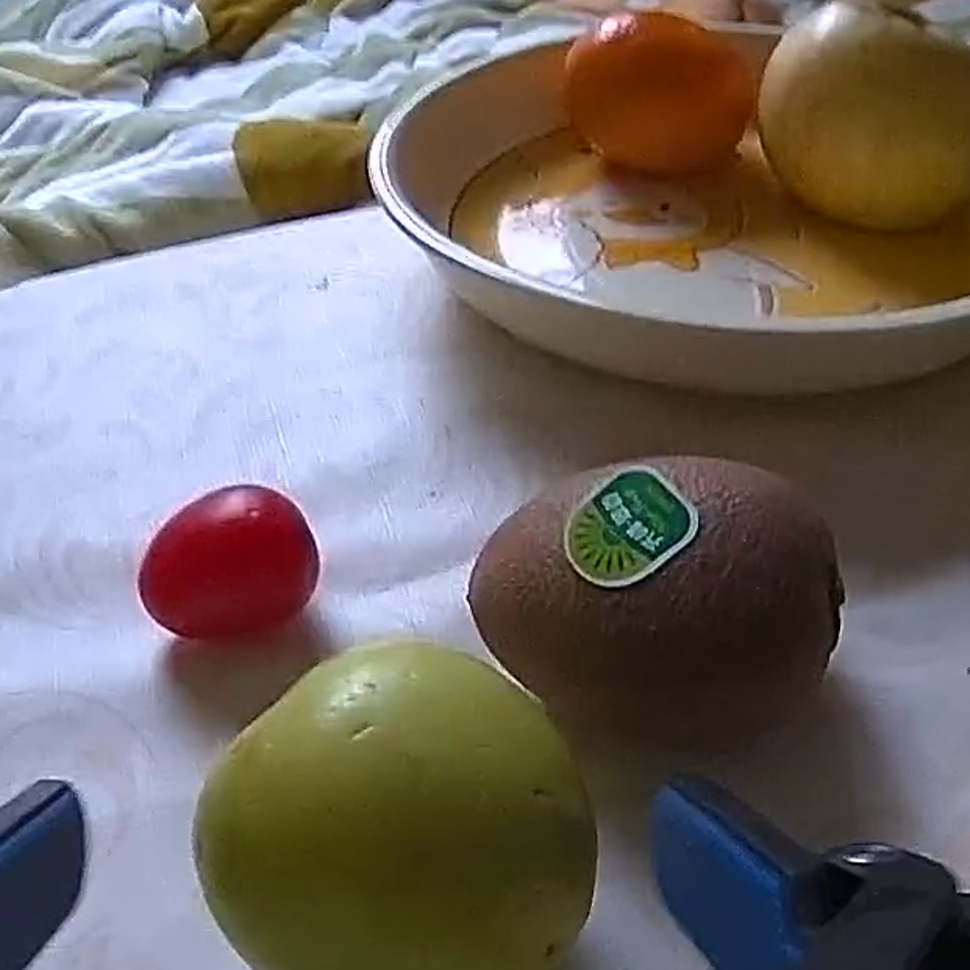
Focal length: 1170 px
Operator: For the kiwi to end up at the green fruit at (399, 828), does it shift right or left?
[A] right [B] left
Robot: [B] left
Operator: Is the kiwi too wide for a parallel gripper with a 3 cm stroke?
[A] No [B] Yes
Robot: [B] Yes
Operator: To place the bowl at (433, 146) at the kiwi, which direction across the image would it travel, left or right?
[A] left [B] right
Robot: [B] right
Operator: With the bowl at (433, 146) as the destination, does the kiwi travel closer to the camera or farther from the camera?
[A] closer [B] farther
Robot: [B] farther
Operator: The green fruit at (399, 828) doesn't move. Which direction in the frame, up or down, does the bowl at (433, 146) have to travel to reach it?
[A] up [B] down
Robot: [B] down
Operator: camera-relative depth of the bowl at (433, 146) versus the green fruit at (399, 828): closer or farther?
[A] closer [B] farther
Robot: [B] farther
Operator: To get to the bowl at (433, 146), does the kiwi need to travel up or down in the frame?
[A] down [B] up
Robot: [B] up
